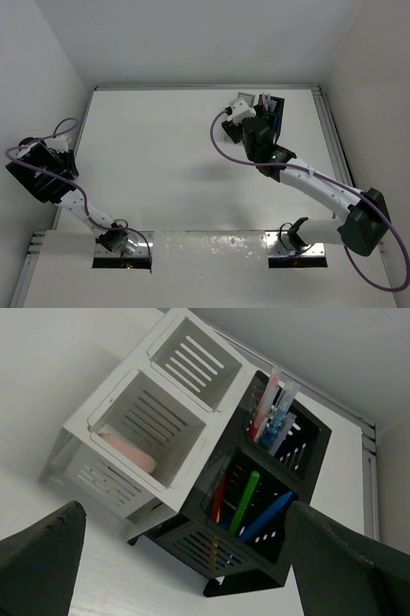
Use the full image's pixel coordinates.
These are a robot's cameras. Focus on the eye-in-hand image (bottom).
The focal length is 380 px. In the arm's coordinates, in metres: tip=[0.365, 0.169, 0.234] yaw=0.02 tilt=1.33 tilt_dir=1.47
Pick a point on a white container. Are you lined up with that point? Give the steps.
White container: pixel (94, 472)
Spot straight below the gripper: (67, 584)
Error right in the picture: about -0.001 m
Error up in the picture: about 0.083 m
Picture right, in the arm's axes = (cos(yaw), sin(yaw)) = (cos(0.02), sin(0.02)) = (1.000, 0.020)
Picture up, in the arm's axes = (-sin(yaw), cos(yaw)) = (-0.020, 1.000)
Move = error right * picture right + error up * picture up = -0.001 * (1.000, 0.020) + 0.083 * (-0.020, 1.000) = (-0.003, 0.083) m
Goal = tip + move = (0.365, 0.169) + (-0.003, 0.083) = (0.362, 0.252) m
Length of the move = sqrt((-0.003)^2 + 0.083^2) = 0.083 m
Lined up (within 0.02 m)? 0.083 >= 0.02, so no
